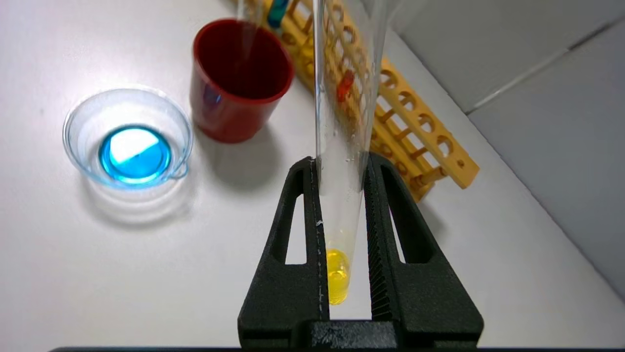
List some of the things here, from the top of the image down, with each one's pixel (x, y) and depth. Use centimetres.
- red plastic cup: [242, 71]; 30.4 cm
- yellow test tube rack: [406, 131]; 38.7 cm
- clear glass cup: [133, 137]; 28.4 cm

